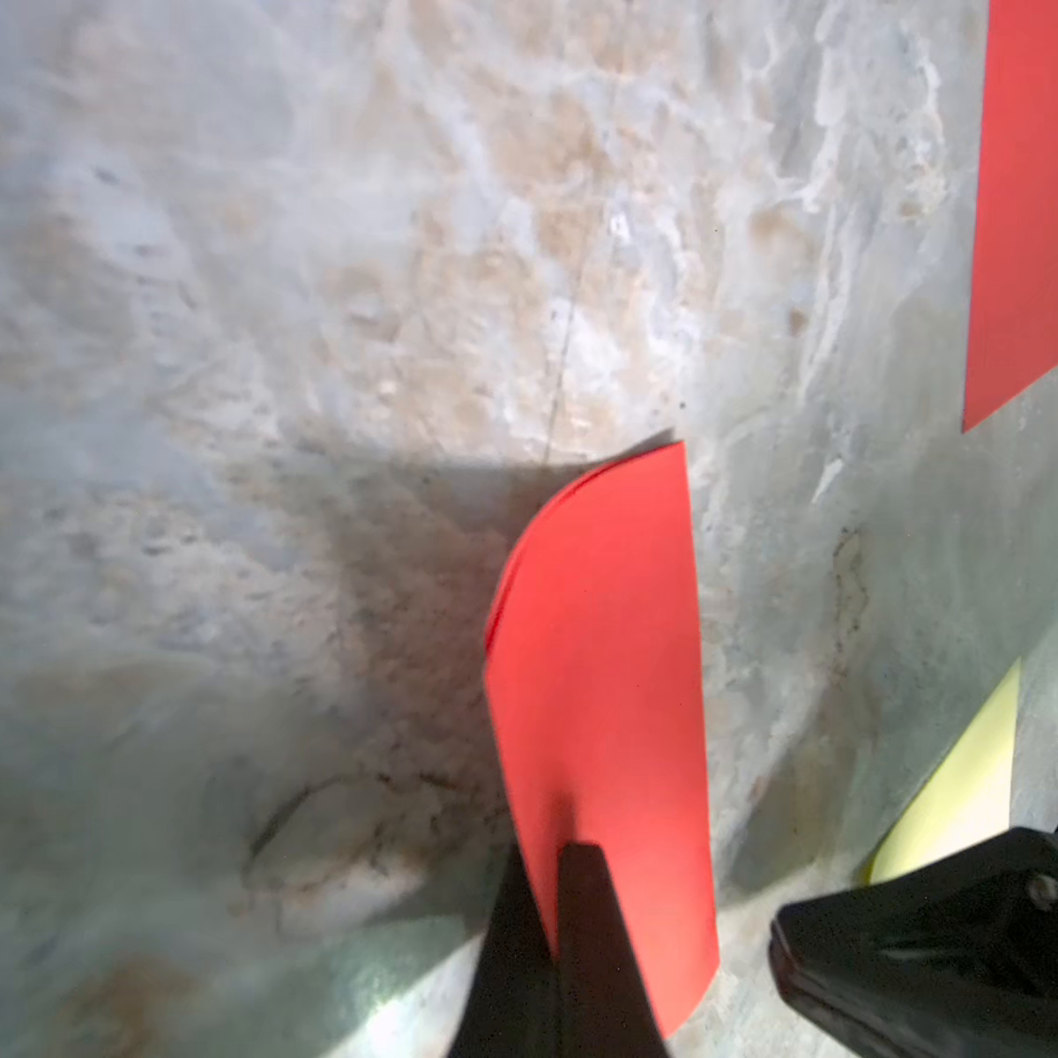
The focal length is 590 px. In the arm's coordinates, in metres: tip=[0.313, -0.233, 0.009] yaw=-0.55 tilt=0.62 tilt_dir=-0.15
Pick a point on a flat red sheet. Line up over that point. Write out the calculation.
Flat red sheet: at (1054, 202)
Spot straight below the gripper: (536, 853)
Gap right in the image ≈ 0.166 m
Gap up in the image ≈ 0.116 m
Image right, in the arm's axes = (cos(yaw), sin(yaw)) = (cos(-0.55), sin(-0.55)) = (0.853, -0.523)
Image up, in the arm's axes = (-sin(yaw), cos(yaw)) = (0.523, 0.853)
Move = gap right * image right + gap up * image up = 0.166 * (0.853, -0.523) + 0.116 * (0.523, 0.853) = (0.202, 0.012) m
Target = tip + move = (0.313, -0.233) + (0.202, 0.012) = (0.515, -0.221) m
Length of the move = sqrt(0.202^2 + 0.012^2) = 0.202 m
Lined up before the move (within 0.02 m)? 0.202 >= 0.02, so no
